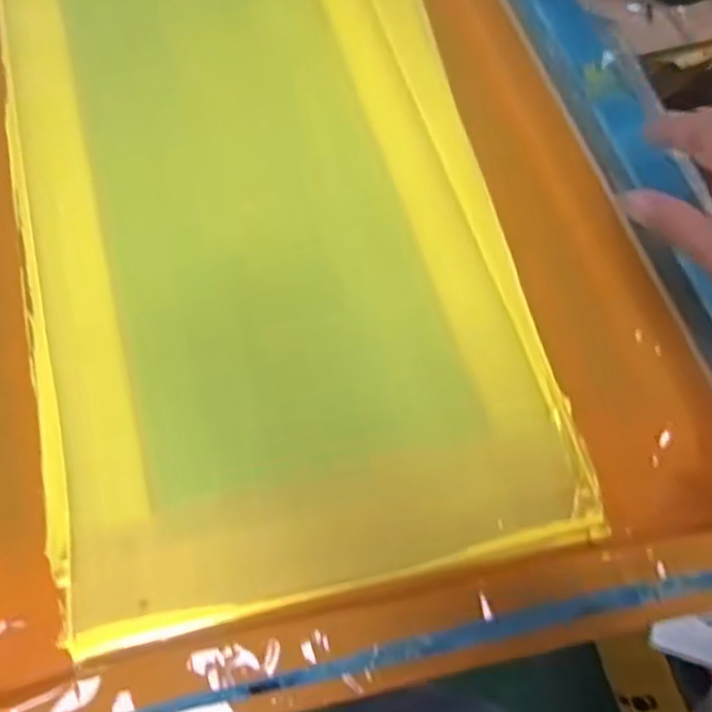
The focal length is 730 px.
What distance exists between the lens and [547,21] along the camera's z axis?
0.718 metres

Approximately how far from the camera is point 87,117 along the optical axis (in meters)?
0.651

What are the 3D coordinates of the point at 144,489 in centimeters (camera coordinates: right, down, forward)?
(-16.3, 10.1, 54.3)

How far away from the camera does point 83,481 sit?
535 mm

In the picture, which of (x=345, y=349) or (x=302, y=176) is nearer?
(x=345, y=349)

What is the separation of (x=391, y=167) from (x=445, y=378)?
0.205 m

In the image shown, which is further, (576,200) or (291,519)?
(576,200)

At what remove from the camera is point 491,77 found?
71.8 centimetres

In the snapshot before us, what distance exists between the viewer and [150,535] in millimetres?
532

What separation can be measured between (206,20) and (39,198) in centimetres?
25.9

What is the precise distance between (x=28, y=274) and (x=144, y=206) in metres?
0.118

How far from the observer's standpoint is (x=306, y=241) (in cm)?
62.5

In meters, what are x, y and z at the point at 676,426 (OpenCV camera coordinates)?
(0.233, 0.051, 0.612)

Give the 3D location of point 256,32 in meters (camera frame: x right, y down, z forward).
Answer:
(-0.103, -0.326, 0.715)

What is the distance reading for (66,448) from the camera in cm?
54.2

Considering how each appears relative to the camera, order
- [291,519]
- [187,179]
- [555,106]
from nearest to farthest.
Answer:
[291,519]
[187,179]
[555,106]

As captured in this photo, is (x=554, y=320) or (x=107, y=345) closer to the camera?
(x=107, y=345)

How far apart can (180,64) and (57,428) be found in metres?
0.379

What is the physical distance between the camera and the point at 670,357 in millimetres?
635

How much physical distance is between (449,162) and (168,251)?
0.870 feet

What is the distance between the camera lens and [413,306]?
0.606 meters

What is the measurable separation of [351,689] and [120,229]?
0.400 metres

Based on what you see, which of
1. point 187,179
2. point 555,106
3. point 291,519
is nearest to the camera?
point 291,519
